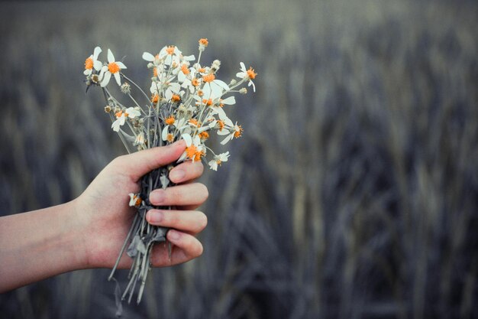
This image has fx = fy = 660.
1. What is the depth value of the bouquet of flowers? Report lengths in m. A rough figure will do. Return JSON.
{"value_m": 0.56}
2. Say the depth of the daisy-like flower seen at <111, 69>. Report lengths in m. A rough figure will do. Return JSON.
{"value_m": 0.52}
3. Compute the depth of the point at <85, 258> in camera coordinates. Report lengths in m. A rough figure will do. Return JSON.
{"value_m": 0.60}
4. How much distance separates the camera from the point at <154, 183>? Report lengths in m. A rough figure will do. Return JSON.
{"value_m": 0.57}
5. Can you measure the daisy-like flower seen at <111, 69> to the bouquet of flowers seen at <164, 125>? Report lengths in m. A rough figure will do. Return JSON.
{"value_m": 0.07}
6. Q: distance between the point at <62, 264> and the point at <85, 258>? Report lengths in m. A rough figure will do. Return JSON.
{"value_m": 0.02}
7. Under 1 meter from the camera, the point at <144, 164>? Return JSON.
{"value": true}
